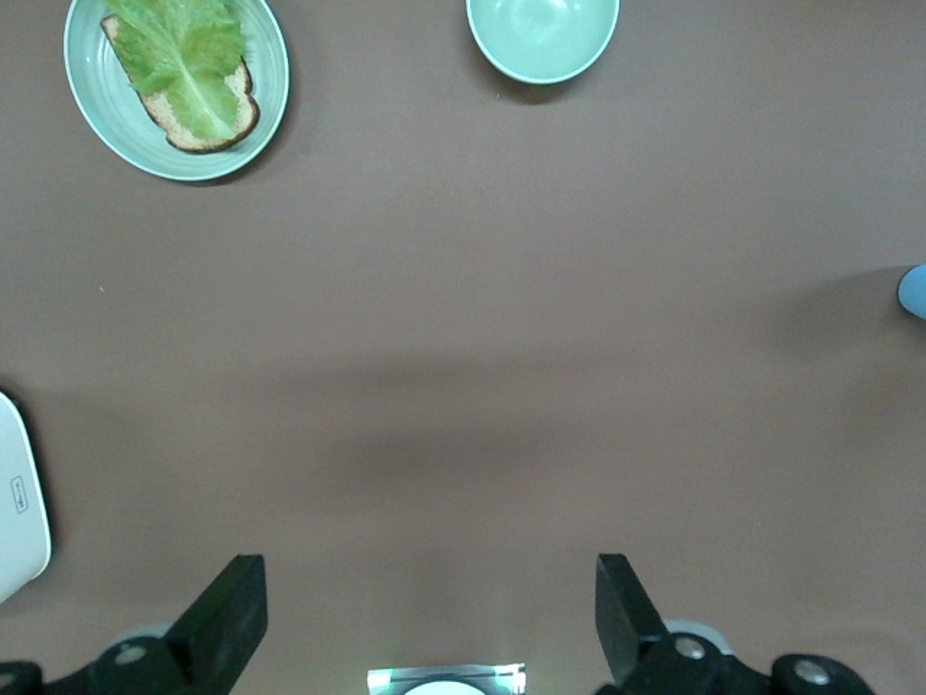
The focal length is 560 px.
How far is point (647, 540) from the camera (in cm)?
66.5
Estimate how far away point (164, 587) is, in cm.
65.0
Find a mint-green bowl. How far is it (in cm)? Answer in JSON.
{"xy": [541, 42], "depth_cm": 52.8}
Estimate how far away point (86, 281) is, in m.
0.569
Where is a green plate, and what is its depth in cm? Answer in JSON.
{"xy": [113, 112], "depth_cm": 52.3}
